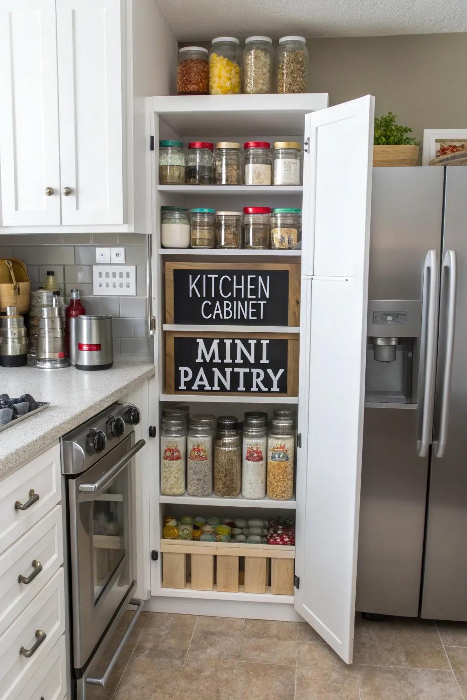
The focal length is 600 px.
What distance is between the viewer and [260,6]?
2.26 metres

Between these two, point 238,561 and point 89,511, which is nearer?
point 89,511

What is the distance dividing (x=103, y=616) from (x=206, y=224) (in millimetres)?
1447

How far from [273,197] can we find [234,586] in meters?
1.65

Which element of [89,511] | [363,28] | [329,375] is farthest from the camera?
[363,28]

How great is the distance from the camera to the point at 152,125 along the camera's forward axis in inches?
90.2

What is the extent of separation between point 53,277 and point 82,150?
23.7 inches

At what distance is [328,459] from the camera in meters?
2.15

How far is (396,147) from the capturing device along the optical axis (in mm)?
2248

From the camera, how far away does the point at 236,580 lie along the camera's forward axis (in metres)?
2.43

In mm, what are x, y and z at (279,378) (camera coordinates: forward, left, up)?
(2396, -184, -117)

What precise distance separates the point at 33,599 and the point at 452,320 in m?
1.59

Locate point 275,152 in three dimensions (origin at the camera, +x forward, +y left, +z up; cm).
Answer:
(230, -16, 76)

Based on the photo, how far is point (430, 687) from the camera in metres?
2.05

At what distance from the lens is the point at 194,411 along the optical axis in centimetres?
280

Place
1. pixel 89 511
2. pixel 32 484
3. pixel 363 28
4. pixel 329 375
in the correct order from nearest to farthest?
pixel 32 484, pixel 89 511, pixel 329 375, pixel 363 28

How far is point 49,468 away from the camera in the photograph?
1550 mm

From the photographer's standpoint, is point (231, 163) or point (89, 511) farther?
point (231, 163)

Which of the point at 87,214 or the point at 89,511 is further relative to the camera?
the point at 87,214

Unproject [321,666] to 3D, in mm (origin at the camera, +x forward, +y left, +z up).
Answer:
(2145, -316, -1142)

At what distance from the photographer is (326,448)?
2160mm

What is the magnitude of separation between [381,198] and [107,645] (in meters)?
1.92

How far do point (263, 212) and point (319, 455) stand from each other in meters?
0.96
